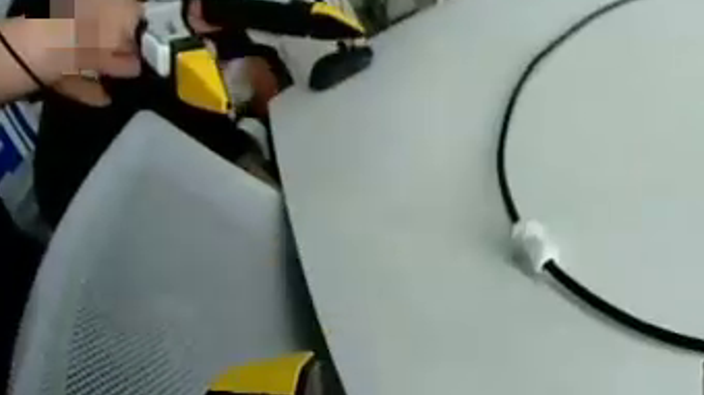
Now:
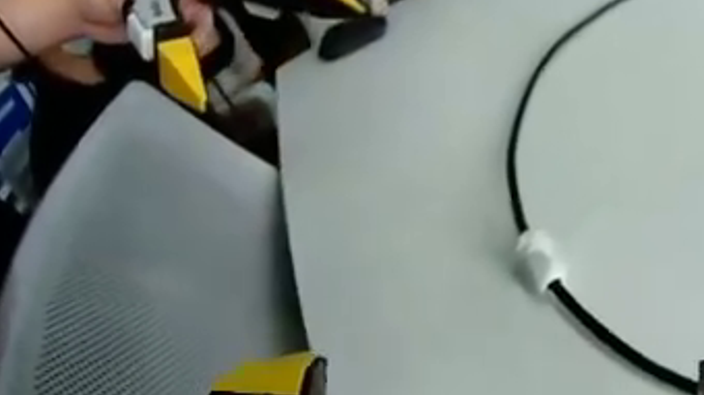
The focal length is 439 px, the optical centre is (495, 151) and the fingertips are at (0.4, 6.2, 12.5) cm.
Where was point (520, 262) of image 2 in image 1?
[517, 249]
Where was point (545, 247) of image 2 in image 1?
[537, 232]
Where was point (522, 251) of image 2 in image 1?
[517, 238]
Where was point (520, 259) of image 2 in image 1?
[516, 246]
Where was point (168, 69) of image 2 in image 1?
[187, 78]
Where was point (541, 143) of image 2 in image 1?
[528, 146]
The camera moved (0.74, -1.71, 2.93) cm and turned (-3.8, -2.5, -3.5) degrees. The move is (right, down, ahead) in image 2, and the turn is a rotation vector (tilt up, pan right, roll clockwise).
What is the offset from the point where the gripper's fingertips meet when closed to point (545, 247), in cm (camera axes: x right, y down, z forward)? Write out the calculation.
Match in image 1: (537, 232)
Lens distortion: small
With the camera's turn undone = (537, 232) rotated by (3.8, 2.5, 3.5) degrees = (552, 206)
Parallax in y = 206 - 247 = -41 px
Pixels from centre = 206 - 151 = 55 px
Depth = (focal length * move down - pixels from centre * move ahead) / parallax = (439 * (-1.71) - 55 * 2.93) / (-41) = (-750.69 - 161.15) / (-41) = -911.84 / (-41) = 22.2 cm
Right of the camera = (x - centre x) * depth / focal length = (545 - 495) * 22.2 / 439 = 2.5 cm
Down from the camera = (y - centre y) * depth / focal length = (247 - 151) * 22.2 / 439 = 4.9 cm
From the fingertips = (right, down, depth) - fingertips = (2.5, 4.9, 22.2) - (0.4, 6.2, 12.5) = (2.1, -1.3, 9.7) cm
If I closed now, would that point be between the fingertips? no
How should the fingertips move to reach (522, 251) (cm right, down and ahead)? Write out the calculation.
Match in image 1: (517, 238)
Lens distortion: small
With the camera's turn undone = (517, 238) rotated by (3.8, 2.5, 3.5) degrees = (531, 210)
Parallax in y = 210 - 251 = -41 px
Pixels from centre = 210 - 151 = 59 px
Depth = (focal length * move down - pixels from centre * move ahead) / parallax = (439 * (-1.71) - 59 * 2.93) / (-41) = (-750.69 - 172.87) / (-41) = -923.56 / (-41) = 22.5 cm
Right of the camera = (x - centre x) * depth / focal length = (522 - 495) * 22.5 / 439 = 1.4 cm
Down from the camera = (y - centre y) * depth / focal length = (251 - 151) * 22.5 / 439 = 5.1 cm
From the fingertips = (right, down, depth) - fingertips = (1.4, 5.1, 22.5) - (0.4, 6.2, 12.5) = (1.0, -1.1, 10.0) cm
If I closed now, would that point be between the fingertips? no
